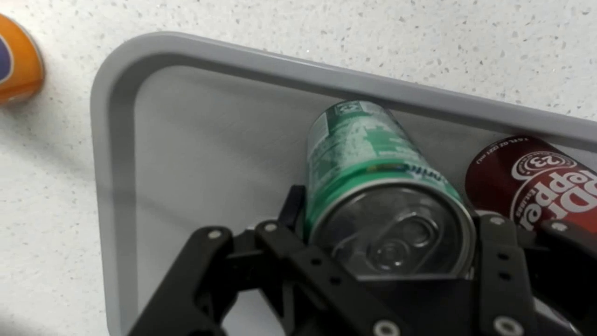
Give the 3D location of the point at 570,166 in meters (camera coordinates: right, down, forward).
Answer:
(0.130, 0.001, 0.165)

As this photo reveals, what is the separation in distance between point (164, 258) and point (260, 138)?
134mm

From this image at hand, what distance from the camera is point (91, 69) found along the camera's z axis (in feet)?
0.71

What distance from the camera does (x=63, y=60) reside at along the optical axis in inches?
8.52

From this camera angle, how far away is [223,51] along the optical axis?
189 millimetres

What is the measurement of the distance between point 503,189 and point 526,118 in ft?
0.15

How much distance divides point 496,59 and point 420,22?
50mm

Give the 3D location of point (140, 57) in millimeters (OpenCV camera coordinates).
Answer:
(-92, -61, 194)

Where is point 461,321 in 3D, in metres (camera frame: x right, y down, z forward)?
(0.037, 0.037, 0.080)

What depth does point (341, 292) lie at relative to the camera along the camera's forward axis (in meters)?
0.08

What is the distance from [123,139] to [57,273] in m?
0.16

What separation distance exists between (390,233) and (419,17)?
0.428 ft

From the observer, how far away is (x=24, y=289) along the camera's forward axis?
30.7 centimetres

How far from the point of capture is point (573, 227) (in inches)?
4.56

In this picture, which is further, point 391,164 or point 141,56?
point 141,56

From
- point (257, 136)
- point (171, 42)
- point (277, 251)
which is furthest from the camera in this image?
point (257, 136)

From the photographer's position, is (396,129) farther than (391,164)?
Yes

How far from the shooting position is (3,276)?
11.89 inches

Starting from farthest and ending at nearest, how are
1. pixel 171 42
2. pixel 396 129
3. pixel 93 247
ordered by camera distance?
pixel 93 247
pixel 171 42
pixel 396 129

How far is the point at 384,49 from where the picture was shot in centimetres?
19.9

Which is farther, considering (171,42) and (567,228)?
(171,42)

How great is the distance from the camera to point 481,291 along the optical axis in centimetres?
7.9

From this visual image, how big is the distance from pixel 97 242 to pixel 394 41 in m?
0.27
